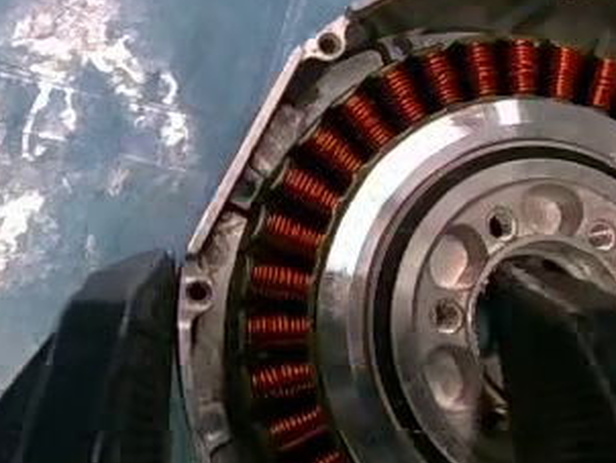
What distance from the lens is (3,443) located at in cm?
6.6

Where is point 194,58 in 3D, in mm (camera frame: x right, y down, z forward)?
(-17, -26, 120)

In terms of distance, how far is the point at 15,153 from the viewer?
0.365ft

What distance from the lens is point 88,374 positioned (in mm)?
72

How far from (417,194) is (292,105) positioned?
2.1cm

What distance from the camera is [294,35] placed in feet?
0.410

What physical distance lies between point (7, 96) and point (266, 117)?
0.038 metres

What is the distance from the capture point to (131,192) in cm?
11.5

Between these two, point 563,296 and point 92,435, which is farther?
point 563,296

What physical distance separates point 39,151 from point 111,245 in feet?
0.055

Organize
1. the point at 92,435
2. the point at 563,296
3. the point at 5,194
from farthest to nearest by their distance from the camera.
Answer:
the point at 5,194 → the point at 563,296 → the point at 92,435

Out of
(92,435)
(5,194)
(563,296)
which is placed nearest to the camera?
(92,435)

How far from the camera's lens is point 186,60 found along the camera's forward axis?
11.9 cm

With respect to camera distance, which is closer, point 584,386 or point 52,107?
point 584,386

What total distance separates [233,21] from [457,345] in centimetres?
5.8

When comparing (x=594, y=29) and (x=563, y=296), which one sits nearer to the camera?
(x=563, y=296)

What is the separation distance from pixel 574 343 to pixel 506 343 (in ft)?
0.062

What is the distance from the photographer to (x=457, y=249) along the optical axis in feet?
0.345

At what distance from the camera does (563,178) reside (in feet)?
0.355

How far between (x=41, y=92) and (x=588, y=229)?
0.077 m

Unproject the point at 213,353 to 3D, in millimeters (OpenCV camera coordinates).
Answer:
(-12, 16, 103)

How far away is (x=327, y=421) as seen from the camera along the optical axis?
10.0 centimetres

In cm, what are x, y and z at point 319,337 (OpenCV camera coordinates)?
(0.1, 1.3, 10.1)
